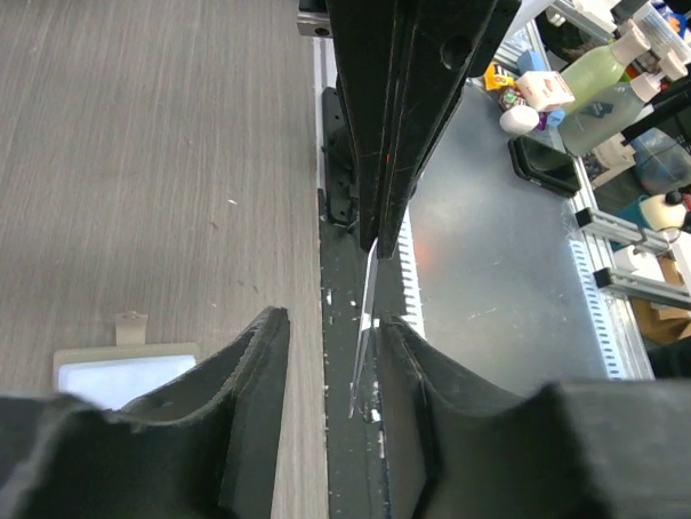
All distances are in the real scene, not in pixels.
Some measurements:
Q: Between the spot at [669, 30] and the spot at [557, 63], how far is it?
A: 26.9 cm.
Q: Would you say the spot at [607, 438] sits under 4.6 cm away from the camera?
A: Yep.
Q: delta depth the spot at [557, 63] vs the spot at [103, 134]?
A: 67.2 cm.
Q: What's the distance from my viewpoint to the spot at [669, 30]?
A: 82.9 cm.
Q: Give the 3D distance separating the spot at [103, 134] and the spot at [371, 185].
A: 35.5 cm.
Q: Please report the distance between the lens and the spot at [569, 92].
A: 83.1 cm.
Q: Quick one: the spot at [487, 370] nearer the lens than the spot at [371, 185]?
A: Nope.
